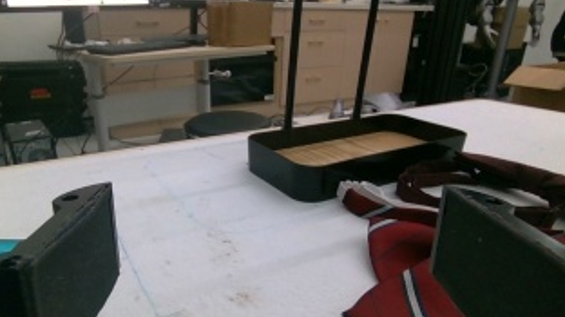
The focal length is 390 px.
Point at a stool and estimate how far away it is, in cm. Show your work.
Pixel: (218, 122)
Endpoints: (183, 127), (264, 117)
Size in pixels = √((264 - 183)² + (127 - 117)²) = 82 px
Physical size ≈ 30.2 cm
Distance = focal length × physical size / size in pixels = 390 × 30.2 / 82 = 143.6 cm
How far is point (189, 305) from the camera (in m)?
0.19
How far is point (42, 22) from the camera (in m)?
2.58
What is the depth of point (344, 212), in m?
0.29
